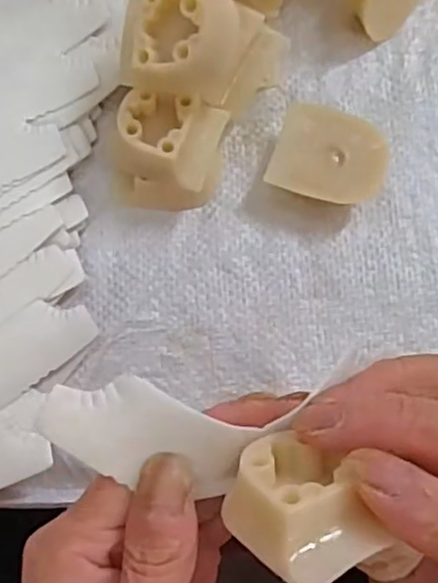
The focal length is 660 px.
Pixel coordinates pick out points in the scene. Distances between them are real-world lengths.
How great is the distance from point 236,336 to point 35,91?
136 millimetres

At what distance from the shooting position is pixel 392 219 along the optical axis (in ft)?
0.979

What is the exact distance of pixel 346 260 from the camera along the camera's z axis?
0.955ft

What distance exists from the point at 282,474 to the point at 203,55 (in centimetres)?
15.6

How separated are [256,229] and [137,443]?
0.469 feet

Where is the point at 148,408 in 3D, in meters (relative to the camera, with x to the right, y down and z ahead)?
(-0.019, 0.031, 0.171)

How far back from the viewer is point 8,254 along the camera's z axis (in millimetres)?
268

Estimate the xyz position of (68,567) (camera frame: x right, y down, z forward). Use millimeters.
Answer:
(-41, 75, 171)

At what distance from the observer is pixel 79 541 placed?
174 millimetres

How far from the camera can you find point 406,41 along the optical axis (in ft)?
1.046

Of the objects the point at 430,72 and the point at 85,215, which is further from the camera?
the point at 430,72

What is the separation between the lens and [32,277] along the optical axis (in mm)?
267

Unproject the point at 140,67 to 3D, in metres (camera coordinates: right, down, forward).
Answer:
(-0.030, -0.084, 0.254)

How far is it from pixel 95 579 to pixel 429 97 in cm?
25.1

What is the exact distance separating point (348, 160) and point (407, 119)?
0.144 feet

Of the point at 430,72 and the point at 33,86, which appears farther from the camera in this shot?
the point at 430,72

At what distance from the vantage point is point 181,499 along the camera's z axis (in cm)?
16.9

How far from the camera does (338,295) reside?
28.7 cm

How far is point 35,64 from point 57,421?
0.598 feet

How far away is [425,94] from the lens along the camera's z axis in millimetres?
313
